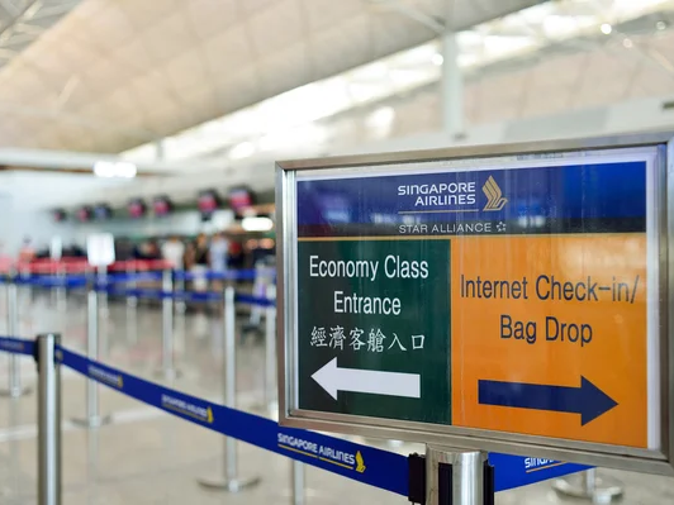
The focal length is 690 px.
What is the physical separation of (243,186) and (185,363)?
10159mm

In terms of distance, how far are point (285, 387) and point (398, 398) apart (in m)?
0.34

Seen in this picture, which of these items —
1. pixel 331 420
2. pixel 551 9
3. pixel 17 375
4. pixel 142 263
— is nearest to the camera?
pixel 331 420

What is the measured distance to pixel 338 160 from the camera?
186cm

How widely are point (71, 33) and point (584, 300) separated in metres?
26.0

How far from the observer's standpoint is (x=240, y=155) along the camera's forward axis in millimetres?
34751

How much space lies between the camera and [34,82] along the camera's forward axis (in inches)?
1117

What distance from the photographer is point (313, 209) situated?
193cm

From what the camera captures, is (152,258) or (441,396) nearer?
(441,396)

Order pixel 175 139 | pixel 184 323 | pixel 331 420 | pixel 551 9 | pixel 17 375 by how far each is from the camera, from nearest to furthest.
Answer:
pixel 331 420 < pixel 17 375 < pixel 184 323 < pixel 551 9 < pixel 175 139

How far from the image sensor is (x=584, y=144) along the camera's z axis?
62.4 inches

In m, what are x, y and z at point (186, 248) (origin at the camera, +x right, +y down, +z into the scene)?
(-4.77, -0.12, 21.78)

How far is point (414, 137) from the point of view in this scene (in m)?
14.2

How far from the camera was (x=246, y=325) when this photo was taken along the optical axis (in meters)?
11.9

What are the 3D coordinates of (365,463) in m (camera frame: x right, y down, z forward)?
(0.09, 0.64, 2.07)

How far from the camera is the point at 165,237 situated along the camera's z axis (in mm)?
24163

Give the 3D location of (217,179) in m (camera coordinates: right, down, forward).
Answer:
(-3.45, -2.12, 19.79)

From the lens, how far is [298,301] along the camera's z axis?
76.9 inches

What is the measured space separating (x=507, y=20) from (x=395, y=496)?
17342 mm

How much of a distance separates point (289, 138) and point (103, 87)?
26.7 ft

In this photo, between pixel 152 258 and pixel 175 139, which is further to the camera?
pixel 175 139

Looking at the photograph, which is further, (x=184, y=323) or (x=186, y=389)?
(x=184, y=323)

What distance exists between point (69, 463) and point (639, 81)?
20092mm
